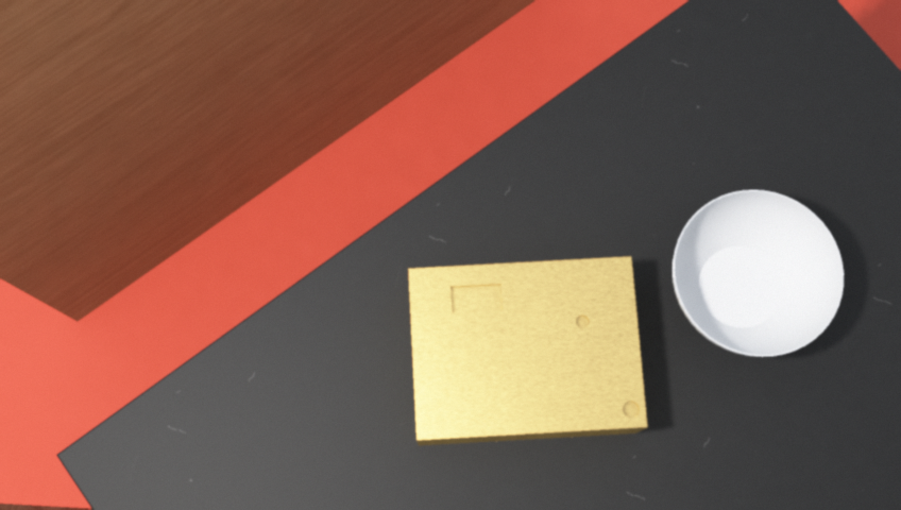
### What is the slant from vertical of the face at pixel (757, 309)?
roughly 90°

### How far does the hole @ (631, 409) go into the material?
roughly 0.006 meters

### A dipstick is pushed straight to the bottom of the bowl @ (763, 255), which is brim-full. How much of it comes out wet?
roughly 0.069 meters

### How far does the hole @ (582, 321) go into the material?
roughly 0.006 meters

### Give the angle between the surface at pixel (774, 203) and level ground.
roughly 74°

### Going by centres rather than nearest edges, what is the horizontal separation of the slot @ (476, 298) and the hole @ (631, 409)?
roughly 0.177 meters

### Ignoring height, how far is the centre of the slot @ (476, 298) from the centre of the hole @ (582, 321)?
roughly 0.102 meters

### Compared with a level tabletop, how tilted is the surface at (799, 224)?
roughly 67°

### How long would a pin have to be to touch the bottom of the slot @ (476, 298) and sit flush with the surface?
roughly 0.005 meters

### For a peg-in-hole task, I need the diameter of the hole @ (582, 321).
roughly 0.013 meters

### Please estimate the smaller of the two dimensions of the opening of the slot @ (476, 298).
roughly 0.025 meters

